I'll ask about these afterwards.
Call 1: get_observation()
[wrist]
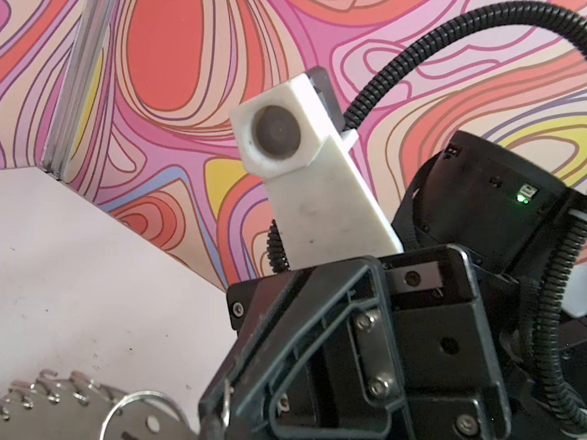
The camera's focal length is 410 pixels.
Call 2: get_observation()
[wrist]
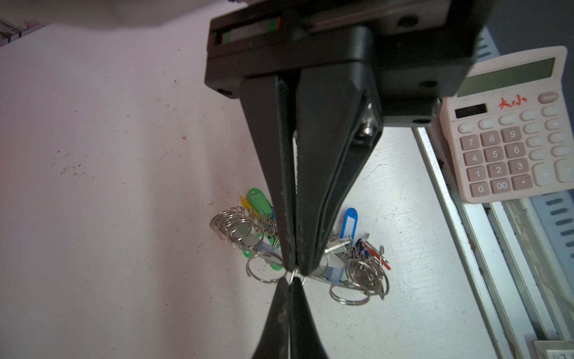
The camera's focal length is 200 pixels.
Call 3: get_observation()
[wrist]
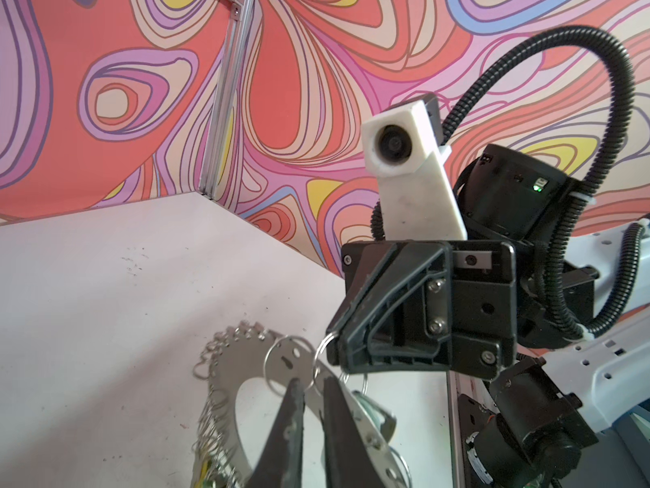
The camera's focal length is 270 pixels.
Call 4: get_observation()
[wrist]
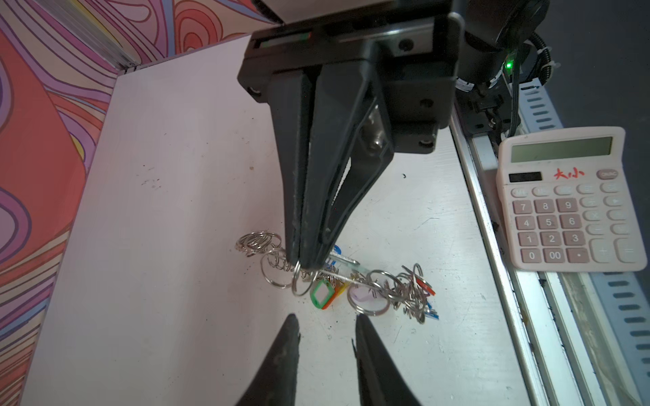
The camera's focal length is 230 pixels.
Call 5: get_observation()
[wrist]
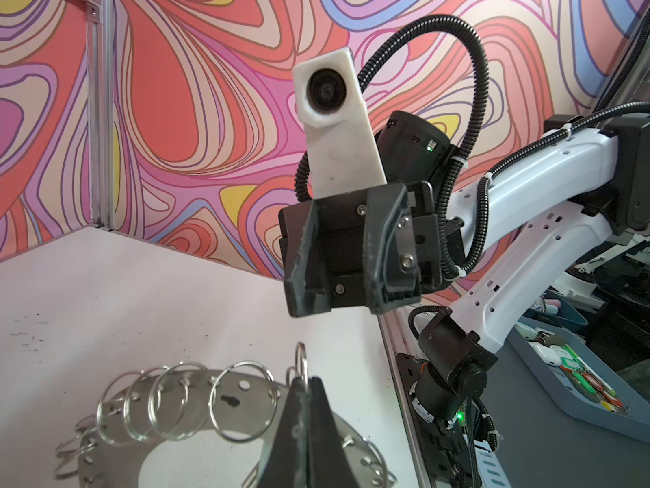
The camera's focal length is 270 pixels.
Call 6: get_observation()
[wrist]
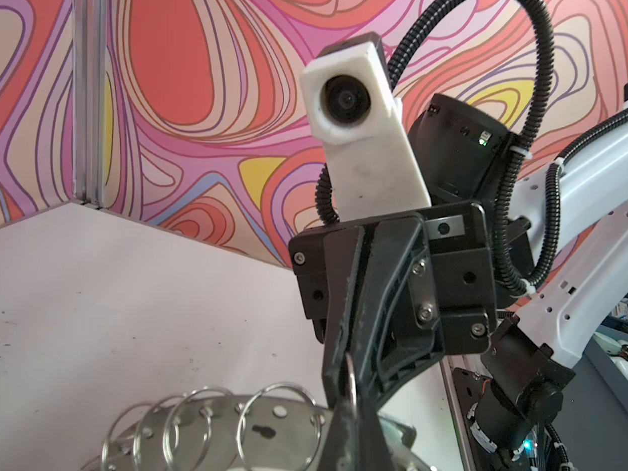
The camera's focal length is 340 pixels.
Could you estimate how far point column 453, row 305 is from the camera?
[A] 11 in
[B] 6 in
B
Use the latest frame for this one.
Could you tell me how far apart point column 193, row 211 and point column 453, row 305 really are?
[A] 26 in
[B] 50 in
A
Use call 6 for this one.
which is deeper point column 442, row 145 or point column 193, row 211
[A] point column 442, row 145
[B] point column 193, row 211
B
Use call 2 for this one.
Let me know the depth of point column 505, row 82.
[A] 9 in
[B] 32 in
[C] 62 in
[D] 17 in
A
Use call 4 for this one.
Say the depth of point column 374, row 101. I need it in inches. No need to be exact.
4 in
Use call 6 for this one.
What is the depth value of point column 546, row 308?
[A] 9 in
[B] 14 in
B
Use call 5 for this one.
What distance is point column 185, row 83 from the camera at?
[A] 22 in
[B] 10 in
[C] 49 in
A
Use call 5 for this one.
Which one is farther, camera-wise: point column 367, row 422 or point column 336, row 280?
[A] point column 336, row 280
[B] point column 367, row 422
B
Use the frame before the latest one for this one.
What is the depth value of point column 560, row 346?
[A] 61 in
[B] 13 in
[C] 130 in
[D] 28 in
D
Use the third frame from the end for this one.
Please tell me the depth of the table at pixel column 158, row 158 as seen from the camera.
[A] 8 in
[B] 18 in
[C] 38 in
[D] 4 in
B
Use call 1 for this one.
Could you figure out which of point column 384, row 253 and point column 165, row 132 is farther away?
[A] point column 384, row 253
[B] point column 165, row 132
B
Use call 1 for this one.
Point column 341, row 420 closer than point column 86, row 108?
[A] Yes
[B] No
A
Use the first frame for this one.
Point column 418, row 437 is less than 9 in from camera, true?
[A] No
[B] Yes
B
